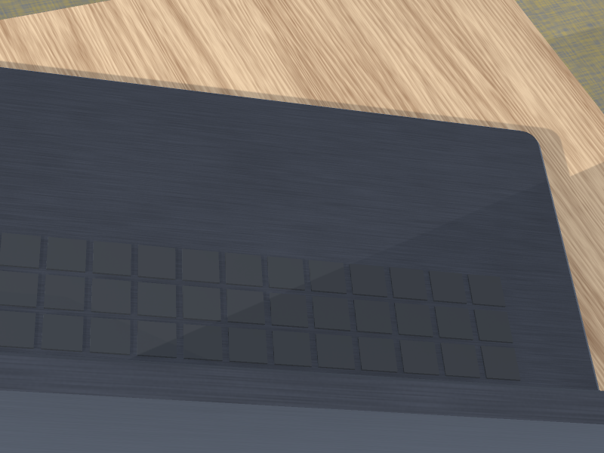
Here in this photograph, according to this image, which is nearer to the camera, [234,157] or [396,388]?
[396,388]

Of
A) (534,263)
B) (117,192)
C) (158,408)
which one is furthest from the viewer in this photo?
(534,263)

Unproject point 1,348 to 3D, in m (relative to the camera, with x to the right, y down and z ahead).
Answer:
(-0.118, 0.048, 0.469)

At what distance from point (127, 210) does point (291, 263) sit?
76 millimetres

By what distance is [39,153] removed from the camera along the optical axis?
1.737ft

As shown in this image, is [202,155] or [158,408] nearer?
[158,408]

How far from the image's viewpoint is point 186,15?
621mm

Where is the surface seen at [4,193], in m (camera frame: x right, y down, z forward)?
(-0.127, -0.014, 0.512)

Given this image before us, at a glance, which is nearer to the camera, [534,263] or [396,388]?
[396,388]

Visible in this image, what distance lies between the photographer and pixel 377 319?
1.716 ft

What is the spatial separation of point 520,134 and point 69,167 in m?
0.23

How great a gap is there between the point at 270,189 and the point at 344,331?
0.258 feet

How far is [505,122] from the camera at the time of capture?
2.087ft

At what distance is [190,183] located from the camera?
54.2cm

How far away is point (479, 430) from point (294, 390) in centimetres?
4.9

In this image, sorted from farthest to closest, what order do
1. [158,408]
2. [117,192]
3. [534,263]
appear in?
[534,263] → [117,192] → [158,408]

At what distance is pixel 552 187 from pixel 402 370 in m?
0.16

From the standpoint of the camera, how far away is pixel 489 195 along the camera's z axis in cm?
58.5

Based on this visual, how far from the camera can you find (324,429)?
0.892ft

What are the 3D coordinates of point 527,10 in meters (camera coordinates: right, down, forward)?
(0.397, -0.380, 2.109)

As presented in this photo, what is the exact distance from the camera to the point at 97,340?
0.48 metres

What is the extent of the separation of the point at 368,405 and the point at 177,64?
0.37 meters

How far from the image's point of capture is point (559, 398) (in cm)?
27.1
